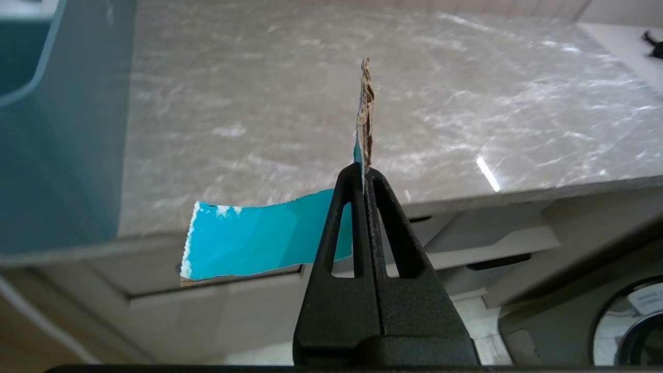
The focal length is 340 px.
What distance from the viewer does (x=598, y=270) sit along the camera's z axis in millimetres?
899

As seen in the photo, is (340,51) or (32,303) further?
(340,51)

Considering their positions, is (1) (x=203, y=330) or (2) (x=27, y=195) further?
(1) (x=203, y=330)

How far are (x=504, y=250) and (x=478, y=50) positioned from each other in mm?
542

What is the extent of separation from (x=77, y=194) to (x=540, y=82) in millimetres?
760

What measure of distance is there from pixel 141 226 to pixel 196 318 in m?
0.468

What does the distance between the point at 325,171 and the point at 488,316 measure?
1.160 metres

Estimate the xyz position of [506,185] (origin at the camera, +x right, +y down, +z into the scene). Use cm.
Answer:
(24.8, -0.8, 47.0)

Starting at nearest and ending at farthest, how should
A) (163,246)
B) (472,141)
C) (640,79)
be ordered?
(163,246) < (472,141) < (640,79)

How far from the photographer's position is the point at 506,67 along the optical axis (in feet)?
2.188

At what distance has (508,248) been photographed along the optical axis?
3.063 feet

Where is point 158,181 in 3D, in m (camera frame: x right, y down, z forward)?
(-0.191, -0.012, 0.372)

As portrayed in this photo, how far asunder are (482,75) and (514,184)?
0.865 ft

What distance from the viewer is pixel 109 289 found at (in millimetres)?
499

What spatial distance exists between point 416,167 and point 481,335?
3.437 ft

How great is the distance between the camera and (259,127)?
0.451 meters

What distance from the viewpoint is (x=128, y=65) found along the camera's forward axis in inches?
18.02

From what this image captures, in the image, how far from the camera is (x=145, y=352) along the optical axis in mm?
866

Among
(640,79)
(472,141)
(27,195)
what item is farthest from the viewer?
(640,79)

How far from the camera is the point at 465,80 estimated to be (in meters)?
0.615

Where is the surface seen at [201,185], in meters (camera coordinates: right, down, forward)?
(-0.146, -0.007, 0.380)

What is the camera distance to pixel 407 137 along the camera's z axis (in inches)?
19.44

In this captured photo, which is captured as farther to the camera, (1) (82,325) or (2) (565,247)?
(2) (565,247)
